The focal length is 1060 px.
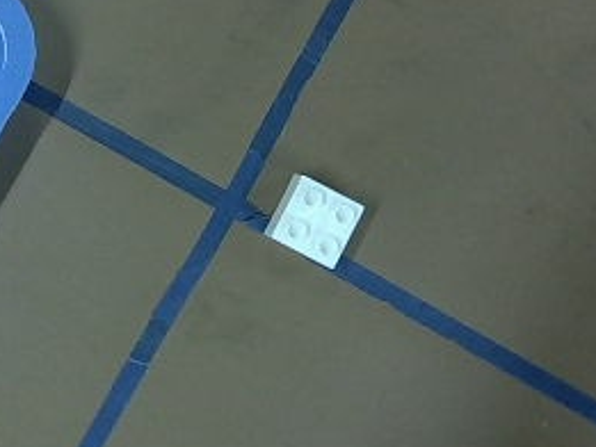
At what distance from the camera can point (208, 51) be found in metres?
0.485

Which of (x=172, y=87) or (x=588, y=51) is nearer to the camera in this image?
(x=172, y=87)

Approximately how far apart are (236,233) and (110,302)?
2.60 inches

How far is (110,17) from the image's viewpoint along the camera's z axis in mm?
475

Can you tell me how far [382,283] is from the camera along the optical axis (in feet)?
1.671

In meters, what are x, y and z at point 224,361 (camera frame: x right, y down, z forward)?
(-0.034, 0.064, 0.498)

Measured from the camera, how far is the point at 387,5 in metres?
0.498

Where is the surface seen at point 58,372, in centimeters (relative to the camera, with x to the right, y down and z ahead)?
(-11.0, 6.9, 48.4)

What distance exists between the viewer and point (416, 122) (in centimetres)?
50.6

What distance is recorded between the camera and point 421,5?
1.645 ft

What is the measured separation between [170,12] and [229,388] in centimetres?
17.6

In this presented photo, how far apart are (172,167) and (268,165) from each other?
45mm

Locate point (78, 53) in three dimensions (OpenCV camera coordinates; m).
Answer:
(-0.099, -0.078, 0.473)

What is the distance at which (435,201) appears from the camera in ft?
1.675

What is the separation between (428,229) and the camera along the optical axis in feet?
1.677

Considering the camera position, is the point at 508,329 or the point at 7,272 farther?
the point at 508,329

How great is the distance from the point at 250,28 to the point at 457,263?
0.480 ft

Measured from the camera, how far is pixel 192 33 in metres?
0.483

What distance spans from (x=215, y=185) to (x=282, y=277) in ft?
0.172

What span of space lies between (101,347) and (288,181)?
11.6 centimetres
